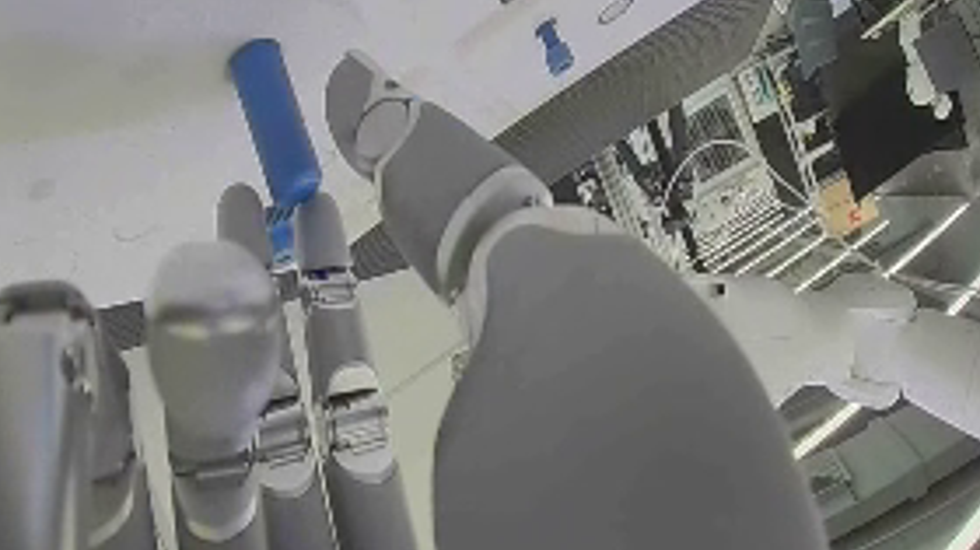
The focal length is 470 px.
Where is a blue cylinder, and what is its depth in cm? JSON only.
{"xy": [257, 71], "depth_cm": 12.9}
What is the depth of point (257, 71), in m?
0.129
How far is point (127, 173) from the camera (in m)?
0.162
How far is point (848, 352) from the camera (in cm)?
38.2
